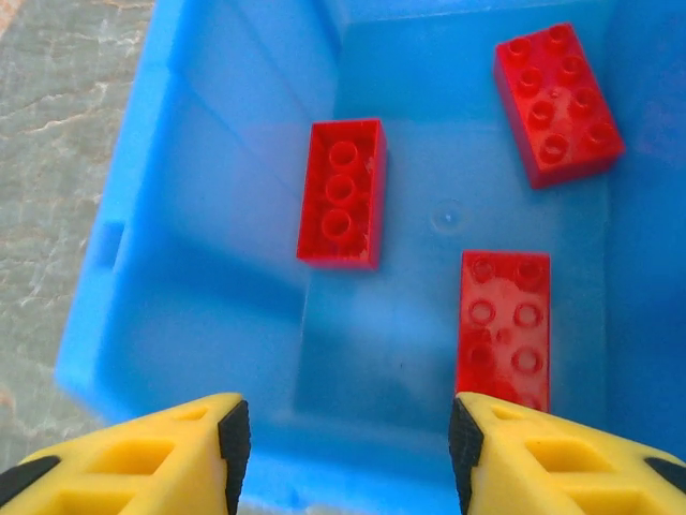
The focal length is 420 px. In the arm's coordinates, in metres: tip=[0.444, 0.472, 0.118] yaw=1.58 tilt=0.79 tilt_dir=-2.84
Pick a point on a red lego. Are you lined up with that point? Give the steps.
Red lego: at (568, 138)
Going straight down, the gripper lands at: (408, 398)
Gap right in the image ≈ 0.072 m
Gap up in the image ≈ 0.099 m
Image right, in the arm's axes = (cos(yaw), sin(yaw)) = (cos(1.58), sin(1.58)) = (-0.009, 1.000)
Image up, in the arm's axes = (-sin(yaw), cos(yaw)) = (-1.000, -0.009)
Move = gap right × image right + gap up × image up = 0.072 × (-0.009, 1.000) + 0.099 × (-1.000, -0.009) = (-0.100, 0.071) m
Goal = tip + move = (0.444, 0.472) + (-0.100, 0.071) = (0.344, 0.543) m
Length of the move = √((-0.100)² + 0.071²) = 0.123 m
Lined up (within 0.02 m)? 0.123 ≥ 0.02, so no
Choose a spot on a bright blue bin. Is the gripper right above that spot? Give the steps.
Bright blue bin: at (196, 303)
Going straight down, the gripper lands at: (408, 398)
Gap right in the image ≈ -0.049 m
Gap up in the image ≈ 0.028 m
Image right, in the arm's axes = (cos(yaw), sin(yaw)) = (cos(1.58), sin(1.58)) = (-0.009, 1.000)
Image up, in the arm's axes = (-sin(yaw), cos(yaw)) = (-1.000, -0.009)
Move = gap right × image right + gap up × image up = -0.049 × (-0.009, 1.000) + 0.028 × (-1.000, -0.009) = (-0.028, -0.049) m
Goal = tip + move = (0.444, 0.472) + (-0.028, -0.049) = (0.416, 0.423) m
Length of the move = √((-0.028)² + (-0.049)²) = 0.056 m
Lined up (within 0.02 m)? 0.056 ≥ 0.02, so no
